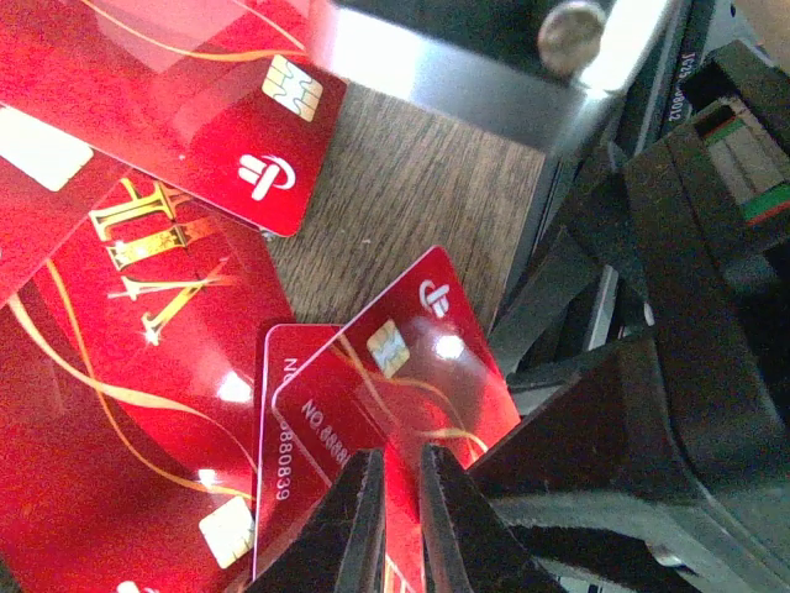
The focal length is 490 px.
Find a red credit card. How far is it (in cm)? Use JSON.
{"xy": [201, 93], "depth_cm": 8.1}
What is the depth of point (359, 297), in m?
0.105
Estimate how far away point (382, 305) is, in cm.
10.7
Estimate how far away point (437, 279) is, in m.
0.117
